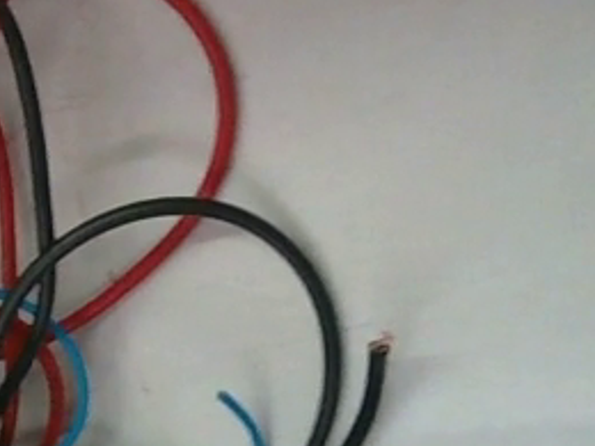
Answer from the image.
**camera to the point at (136, 309) distance pls
A rough figure will do.**
17cm

**Between the point at (447, 24) and the point at (211, 417), what's closest to the camera?**
the point at (447, 24)

**Camera-to-point at (74, 360) range? A rough figure will do.**
17cm

